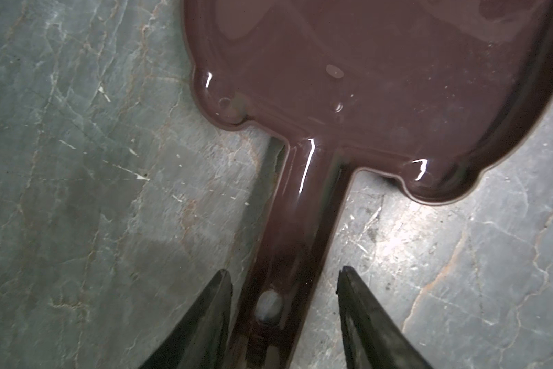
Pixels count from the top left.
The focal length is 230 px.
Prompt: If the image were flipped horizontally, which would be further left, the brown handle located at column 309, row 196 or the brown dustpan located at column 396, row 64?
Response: The brown dustpan.

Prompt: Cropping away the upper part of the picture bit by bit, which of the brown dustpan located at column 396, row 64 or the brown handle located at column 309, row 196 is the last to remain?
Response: The brown handle.

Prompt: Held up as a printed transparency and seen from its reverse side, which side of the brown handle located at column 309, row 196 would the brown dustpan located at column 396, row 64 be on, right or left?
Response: Left.

